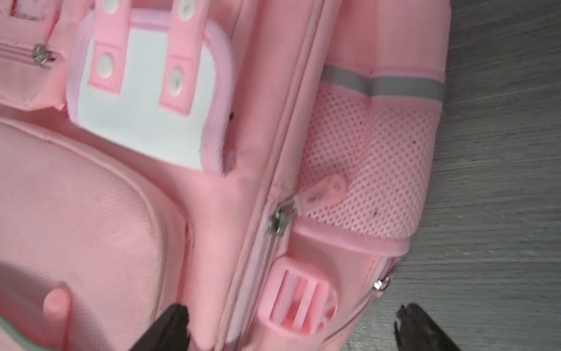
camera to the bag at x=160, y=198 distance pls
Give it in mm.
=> Around 150 mm.
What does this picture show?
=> It shows a close view of a pink bag with zipped compartments, a white flap and a mesh pocket on its side, with dark gripper tips at the bottom edge.
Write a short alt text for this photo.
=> Close-up of a bag with zips and a mesh side pocket, lying on a dark surface.
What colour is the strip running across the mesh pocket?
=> The strip is grey.
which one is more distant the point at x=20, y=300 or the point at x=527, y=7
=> That's the point at x=20, y=300.
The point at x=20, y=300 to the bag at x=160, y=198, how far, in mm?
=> Approximately 120 mm.
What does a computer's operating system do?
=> It manages the computer's hardware and lets other programs run on it.
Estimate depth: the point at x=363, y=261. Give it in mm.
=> The camera is 142 mm from the point at x=363, y=261.
